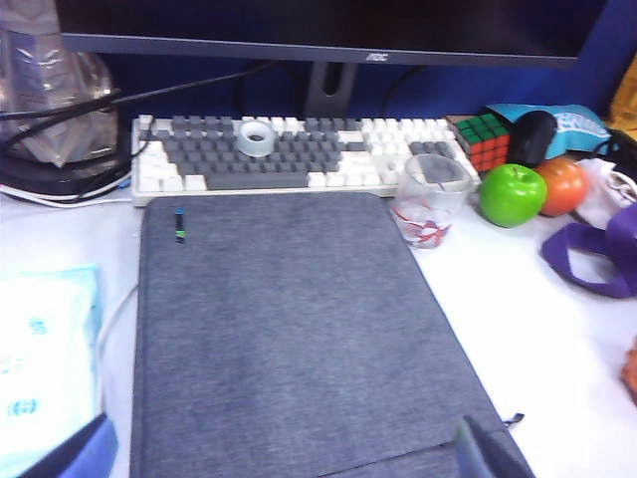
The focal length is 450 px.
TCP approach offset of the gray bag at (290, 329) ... 23.9 cm.
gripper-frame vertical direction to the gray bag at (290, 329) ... Down.
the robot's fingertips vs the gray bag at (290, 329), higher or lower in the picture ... Lower.
